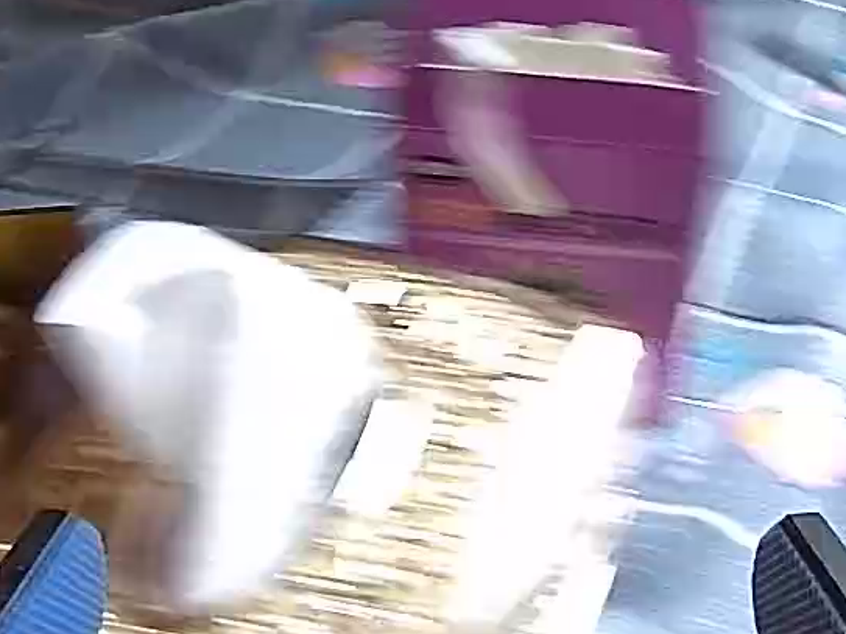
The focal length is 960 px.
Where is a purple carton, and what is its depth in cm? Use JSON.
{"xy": [550, 106], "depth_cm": 27.0}
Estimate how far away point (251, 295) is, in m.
0.176
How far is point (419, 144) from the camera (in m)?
0.284
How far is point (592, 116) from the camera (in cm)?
27.0
